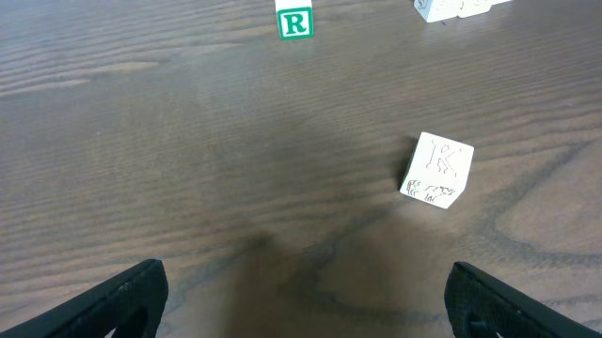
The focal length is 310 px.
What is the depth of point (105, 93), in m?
0.26
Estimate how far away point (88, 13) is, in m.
0.32
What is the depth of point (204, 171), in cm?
21.5
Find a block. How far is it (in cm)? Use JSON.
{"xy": [435, 178], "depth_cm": 16.8}
